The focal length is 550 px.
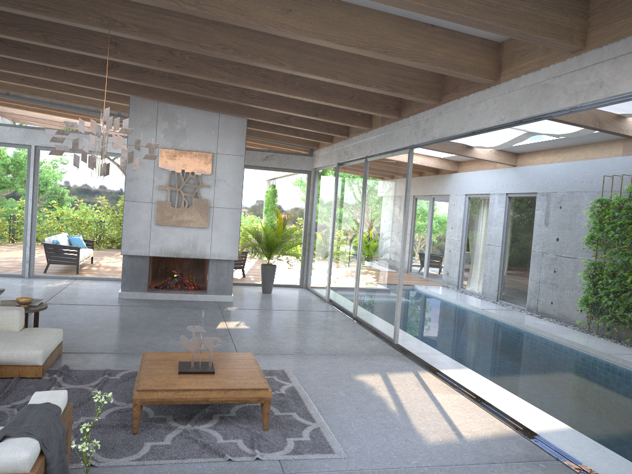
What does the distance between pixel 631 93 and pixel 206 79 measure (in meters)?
4.90

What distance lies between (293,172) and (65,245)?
5065mm

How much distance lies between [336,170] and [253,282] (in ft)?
11.0

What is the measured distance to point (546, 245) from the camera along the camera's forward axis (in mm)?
10957

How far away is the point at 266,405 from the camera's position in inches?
170

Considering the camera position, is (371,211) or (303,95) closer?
(303,95)

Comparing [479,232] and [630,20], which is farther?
[479,232]

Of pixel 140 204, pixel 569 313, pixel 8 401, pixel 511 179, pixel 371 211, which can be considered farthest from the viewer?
pixel 511 179

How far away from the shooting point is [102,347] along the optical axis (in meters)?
6.43

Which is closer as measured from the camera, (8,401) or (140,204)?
(8,401)

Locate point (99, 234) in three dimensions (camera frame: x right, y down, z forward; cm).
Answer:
(-453, -5, 1147)

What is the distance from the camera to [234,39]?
18.9ft

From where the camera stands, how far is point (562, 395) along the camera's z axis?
606 cm

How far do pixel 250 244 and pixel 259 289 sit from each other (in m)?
1.13

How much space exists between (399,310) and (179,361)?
143 inches

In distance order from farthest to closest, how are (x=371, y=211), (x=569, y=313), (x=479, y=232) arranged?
(x=479, y=232)
(x=569, y=313)
(x=371, y=211)

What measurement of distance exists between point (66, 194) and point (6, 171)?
119cm

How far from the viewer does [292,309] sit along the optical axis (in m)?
9.75

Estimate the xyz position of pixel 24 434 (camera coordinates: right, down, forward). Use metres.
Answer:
(-1.49, 1.01, 2.80)

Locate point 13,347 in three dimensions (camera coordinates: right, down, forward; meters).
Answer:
(-2.85, 1.04, 5.15)

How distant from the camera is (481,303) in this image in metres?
12.1

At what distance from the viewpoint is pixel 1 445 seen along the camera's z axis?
2688 mm

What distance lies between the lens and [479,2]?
387 centimetres
